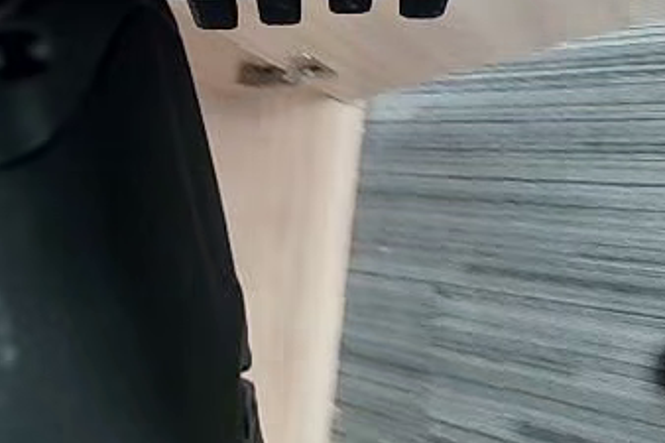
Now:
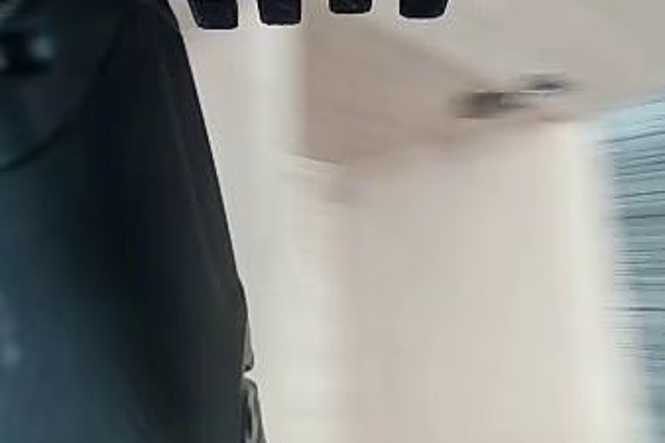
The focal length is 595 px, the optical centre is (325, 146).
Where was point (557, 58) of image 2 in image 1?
[310, 44]
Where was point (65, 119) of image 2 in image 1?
on the gripper
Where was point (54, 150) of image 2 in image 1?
on the gripper
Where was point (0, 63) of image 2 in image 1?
on the gripper
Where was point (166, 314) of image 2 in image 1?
on the gripper
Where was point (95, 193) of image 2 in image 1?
on the gripper
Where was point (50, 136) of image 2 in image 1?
on the gripper
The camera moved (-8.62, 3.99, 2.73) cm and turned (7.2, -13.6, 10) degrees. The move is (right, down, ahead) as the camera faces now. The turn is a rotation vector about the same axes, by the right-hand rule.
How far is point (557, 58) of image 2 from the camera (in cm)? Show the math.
Match in image 1: (310, 44)
Lens distortion: small
Without the rotation = (310, 44) rotated by (-7.2, 13.6, -10) degrees = (441, 110)
Shift in x = 441 - 557 = -116 px
Pixels from centre = 441 - 325 = 116 px
Depth = (focal length × move right - pixels from centre × move ahead) / shift = (595 × (-8.62) - 116 × 2.73) / (-116) = (-5128.9 - 316.68) / (-116) = -5445.58 / (-116) = 46.9 cm
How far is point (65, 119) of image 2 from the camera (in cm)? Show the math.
Match in image 1: it moves with the camera, so can't triangulate
Depth ≈ 4.4 cm
